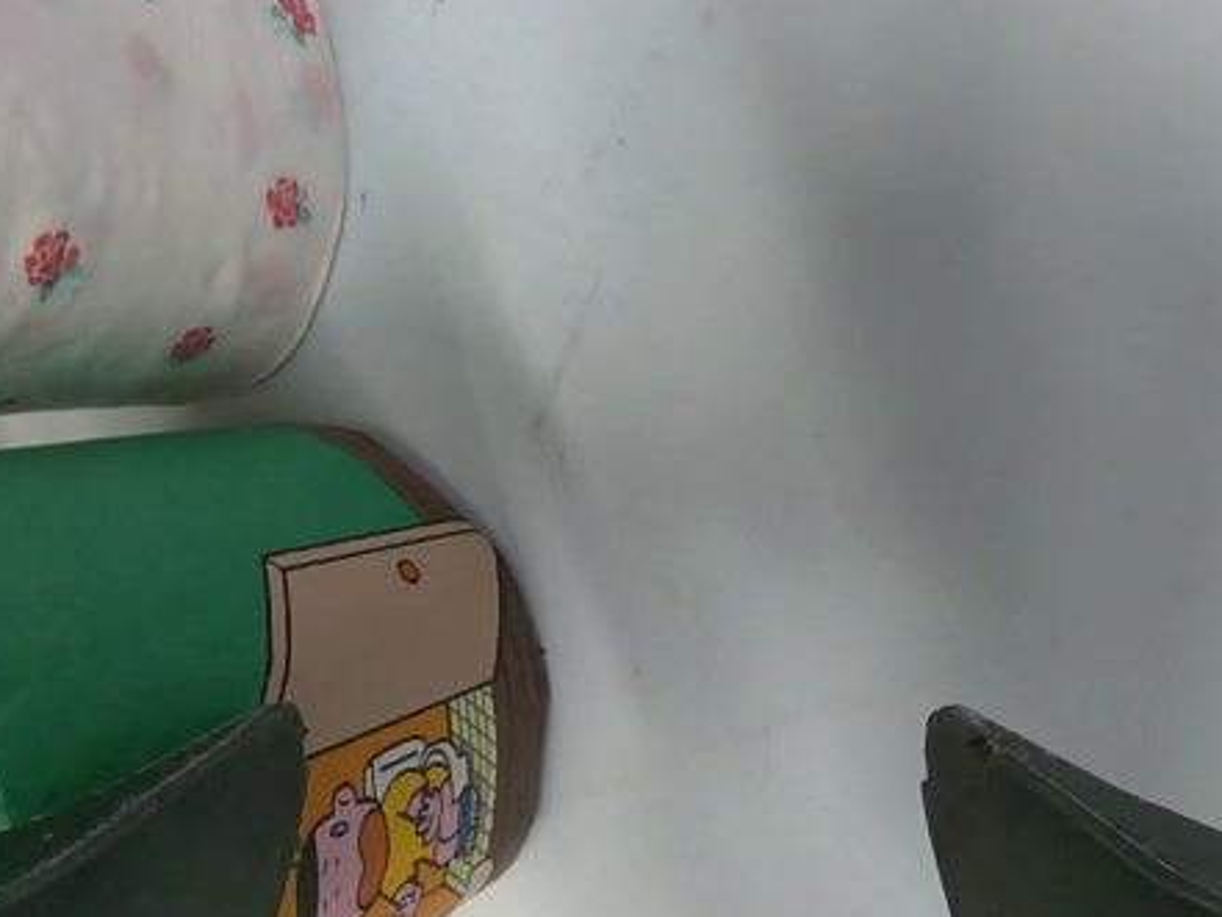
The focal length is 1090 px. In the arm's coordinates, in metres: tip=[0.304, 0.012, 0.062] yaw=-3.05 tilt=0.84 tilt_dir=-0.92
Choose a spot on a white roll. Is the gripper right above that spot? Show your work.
White roll: at (37, 175)
Where the gripper would land: (747, 650)
Gap right in the picture ≈ -0.081 m
Gap up in the picture ≈ 0.077 m
Picture right, in the arm's axes = (cos(yaw), sin(yaw)) = (cos(-3.05), sin(-3.05)) = (-0.996, -0.091)
Picture up, in the arm's axes = (-sin(yaw), cos(yaw)) = (0.091, -0.996)
Move = gap right · picture right + gap up · picture up = -0.081 · (-0.996, -0.091) + 0.077 · (0.091, -0.996) = (0.088, -0.069) m
Target = tip + move = (0.304, 0.012) + (0.088, -0.069) = (0.392, -0.057) m
Distance to move = √(0.088² + (-0.069)²) = 0.112 m
Lined up (within 0.02 m)? 0.112 ≥ 0.02, so no
